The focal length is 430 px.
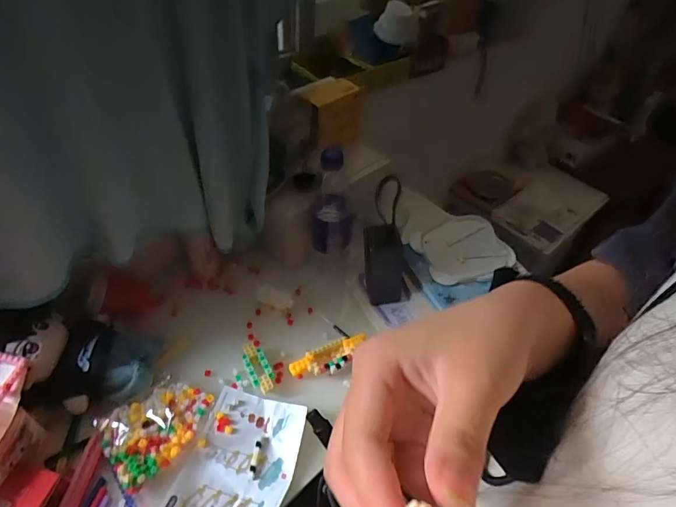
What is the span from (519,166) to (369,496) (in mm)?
1645

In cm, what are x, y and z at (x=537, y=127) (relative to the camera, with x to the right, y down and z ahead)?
(70.0, -44.2, 150.1)

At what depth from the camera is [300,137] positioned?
2.202ft

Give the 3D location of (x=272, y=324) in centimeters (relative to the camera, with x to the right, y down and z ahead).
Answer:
(-9.9, 10.6, 64.1)

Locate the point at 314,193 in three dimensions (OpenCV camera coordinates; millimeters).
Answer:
(-34, -90, 635)

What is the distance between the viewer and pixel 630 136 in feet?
5.576

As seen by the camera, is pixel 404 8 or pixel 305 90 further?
pixel 404 8

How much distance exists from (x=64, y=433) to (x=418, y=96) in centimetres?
96.3

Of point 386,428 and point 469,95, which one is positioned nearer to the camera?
point 386,428

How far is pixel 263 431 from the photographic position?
0.530 metres

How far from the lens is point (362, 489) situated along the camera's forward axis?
0.155m

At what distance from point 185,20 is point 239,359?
418 millimetres

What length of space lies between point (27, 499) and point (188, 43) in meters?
0.503

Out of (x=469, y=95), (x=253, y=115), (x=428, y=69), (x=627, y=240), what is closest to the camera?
(x=627, y=240)

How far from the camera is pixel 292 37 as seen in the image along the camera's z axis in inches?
28.72

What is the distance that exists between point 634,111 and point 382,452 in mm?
2064

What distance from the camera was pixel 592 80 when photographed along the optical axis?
5.305ft

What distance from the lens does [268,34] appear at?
0.583 meters

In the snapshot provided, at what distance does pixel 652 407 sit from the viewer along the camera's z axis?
0.546 ft

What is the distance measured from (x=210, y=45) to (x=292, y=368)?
408 millimetres

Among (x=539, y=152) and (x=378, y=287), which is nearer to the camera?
(x=378, y=287)

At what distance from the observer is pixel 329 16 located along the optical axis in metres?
0.846

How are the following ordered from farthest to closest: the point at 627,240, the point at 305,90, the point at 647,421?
the point at 305,90 → the point at 627,240 → the point at 647,421
